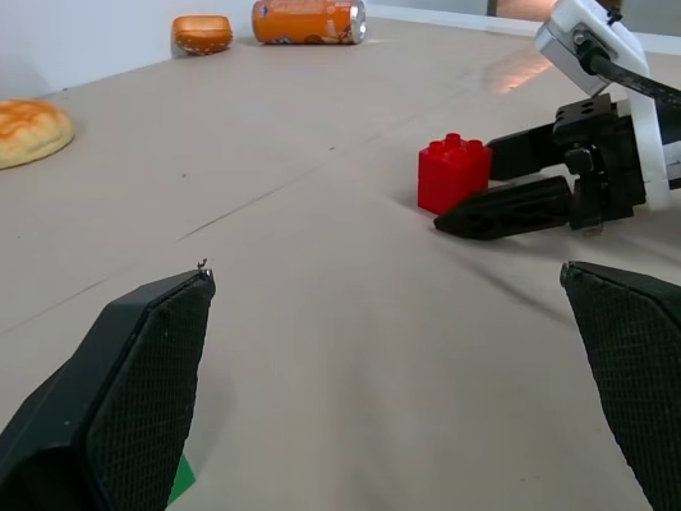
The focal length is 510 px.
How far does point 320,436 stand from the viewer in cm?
18.6

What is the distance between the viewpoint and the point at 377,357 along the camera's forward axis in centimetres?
21.5

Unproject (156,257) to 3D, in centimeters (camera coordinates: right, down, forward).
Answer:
(-10.5, 0.1, 28.9)

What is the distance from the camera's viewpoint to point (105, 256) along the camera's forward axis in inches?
11.53

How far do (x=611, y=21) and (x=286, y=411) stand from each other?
214 millimetres

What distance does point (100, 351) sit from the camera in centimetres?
6.7

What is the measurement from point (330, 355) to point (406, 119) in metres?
0.277

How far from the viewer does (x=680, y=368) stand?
67mm

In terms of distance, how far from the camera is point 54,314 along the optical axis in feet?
0.830

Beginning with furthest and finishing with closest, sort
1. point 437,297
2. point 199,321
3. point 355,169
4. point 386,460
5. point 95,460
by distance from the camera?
1. point 355,169
2. point 437,297
3. point 386,460
4. point 199,321
5. point 95,460

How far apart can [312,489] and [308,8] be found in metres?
0.624

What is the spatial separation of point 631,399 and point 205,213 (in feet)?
0.938

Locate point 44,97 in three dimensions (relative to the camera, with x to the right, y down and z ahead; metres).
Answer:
(-0.347, -0.186, 0.589)

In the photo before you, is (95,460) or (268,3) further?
(268,3)

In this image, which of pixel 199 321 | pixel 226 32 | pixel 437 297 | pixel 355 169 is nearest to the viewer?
pixel 199 321

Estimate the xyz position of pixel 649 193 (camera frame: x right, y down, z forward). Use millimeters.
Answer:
(142, -29, 228)

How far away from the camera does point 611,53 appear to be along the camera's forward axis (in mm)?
212

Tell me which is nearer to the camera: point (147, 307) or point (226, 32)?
point (147, 307)

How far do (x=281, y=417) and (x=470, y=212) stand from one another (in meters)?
0.146

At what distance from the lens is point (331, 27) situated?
0.646 metres

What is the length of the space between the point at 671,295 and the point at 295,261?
21.5cm

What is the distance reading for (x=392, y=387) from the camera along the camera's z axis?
202 mm

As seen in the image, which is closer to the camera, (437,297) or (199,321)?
(199,321)
